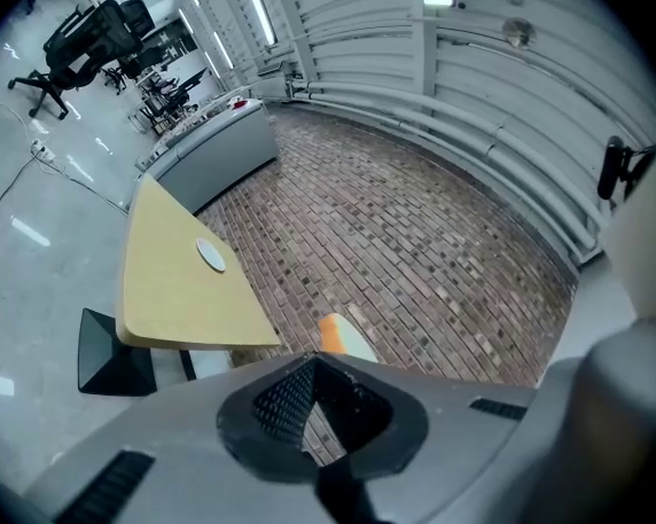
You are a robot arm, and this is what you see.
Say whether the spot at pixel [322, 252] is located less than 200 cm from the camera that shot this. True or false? True
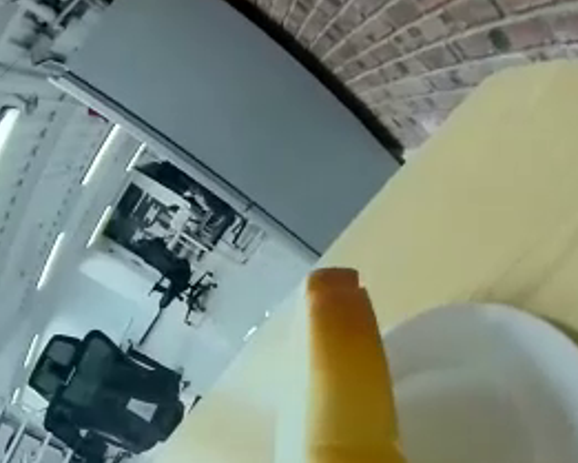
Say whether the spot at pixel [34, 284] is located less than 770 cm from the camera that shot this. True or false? True
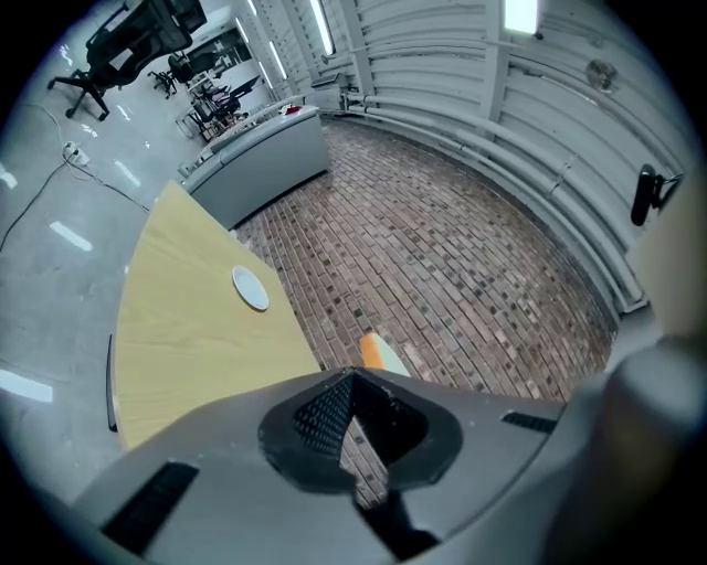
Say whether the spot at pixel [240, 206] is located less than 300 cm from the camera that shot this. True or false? True
